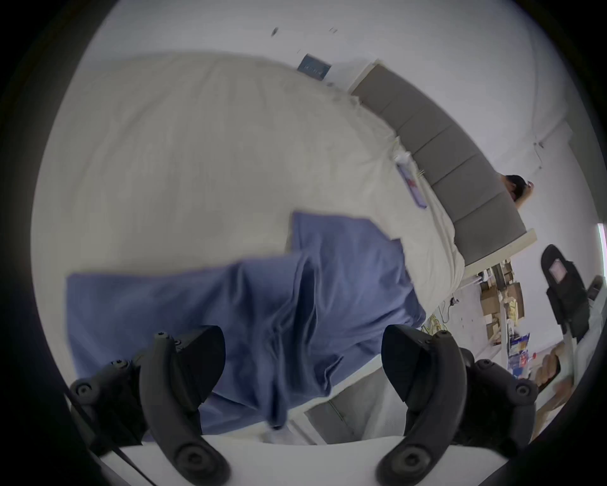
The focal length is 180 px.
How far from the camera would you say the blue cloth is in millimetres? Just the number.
165
